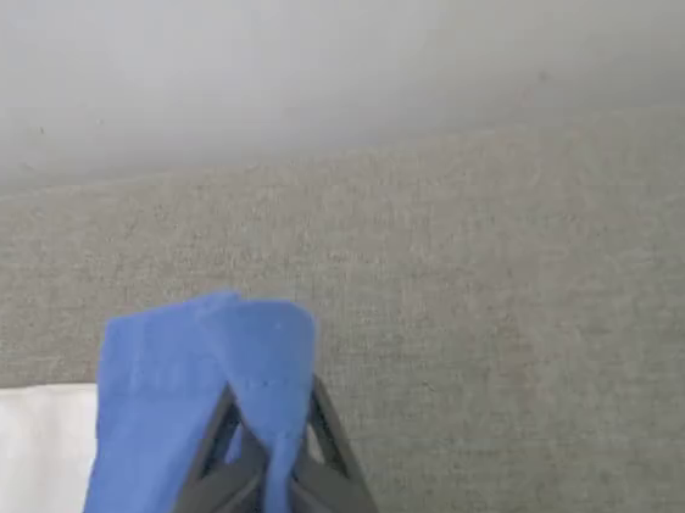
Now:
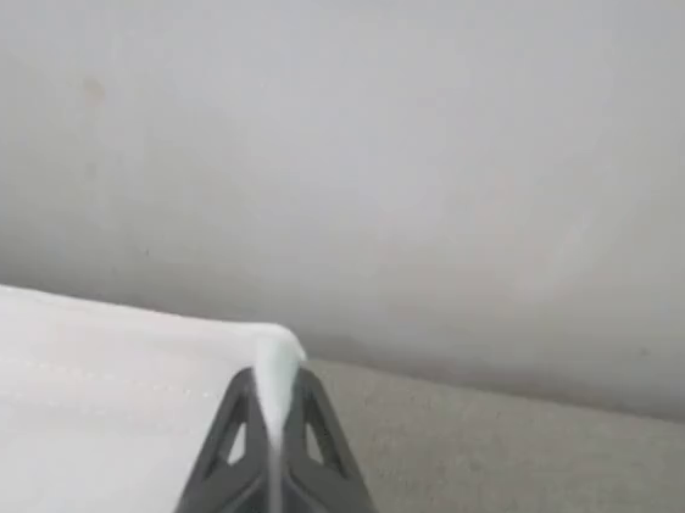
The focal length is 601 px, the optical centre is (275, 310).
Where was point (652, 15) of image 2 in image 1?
out of view
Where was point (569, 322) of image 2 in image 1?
[453, 60]
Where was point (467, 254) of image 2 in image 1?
[321, 13]
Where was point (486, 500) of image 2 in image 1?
[368, 211]
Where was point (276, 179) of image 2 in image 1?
out of view
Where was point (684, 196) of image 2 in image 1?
out of view
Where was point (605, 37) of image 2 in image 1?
out of view
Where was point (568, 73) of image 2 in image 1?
out of view
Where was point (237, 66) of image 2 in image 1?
out of view
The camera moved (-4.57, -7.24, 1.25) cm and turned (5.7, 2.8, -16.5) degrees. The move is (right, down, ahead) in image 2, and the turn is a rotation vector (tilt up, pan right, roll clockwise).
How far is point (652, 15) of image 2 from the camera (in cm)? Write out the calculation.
Same point in image 1: out of view, so can't triangulate
Depth by eye ≈ 16.8 cm
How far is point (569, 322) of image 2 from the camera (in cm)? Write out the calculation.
Same point in image 1: (453, 60)
Lens distortion: small
Without the rotation = (453, 60) rotated by (-5.7, -2.8, 16.5) degrees = (469, 183)
Disparity in y = 183 - 322 = -139 px
Pixels from centre = 183 - 310 = -127 px
Depth = (focal length × move down - pixels from centre × move ahead) / disparity = (601 × (-7.24) - (-127) × 1.25) / (-139) = (-4351.24 - (-158.75)) / (-139) = -4192.49 / (-139) = 30.2 cm
